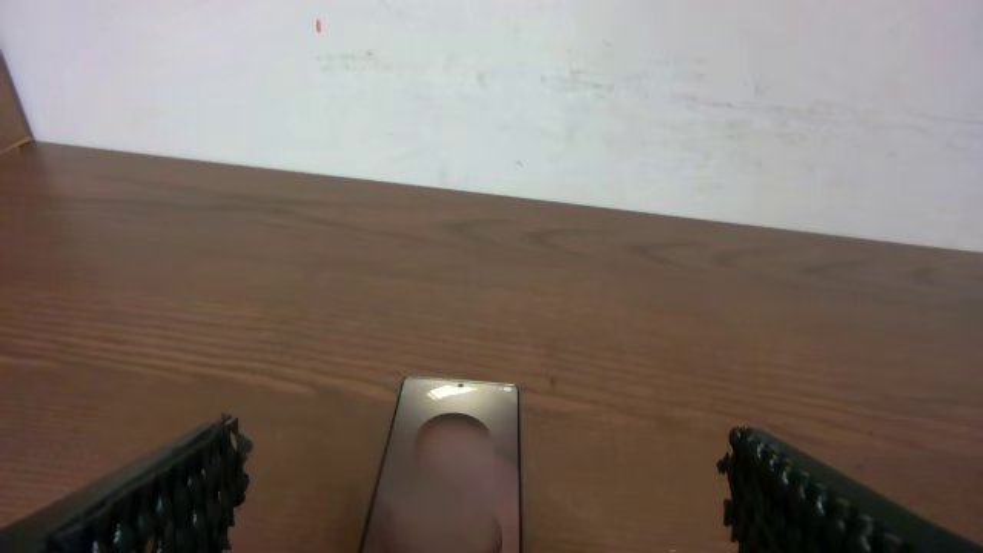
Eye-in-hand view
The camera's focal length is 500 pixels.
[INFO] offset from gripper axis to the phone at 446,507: 25 millimeters to the left, 150 millimeters down
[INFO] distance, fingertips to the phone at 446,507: 187 millimeters
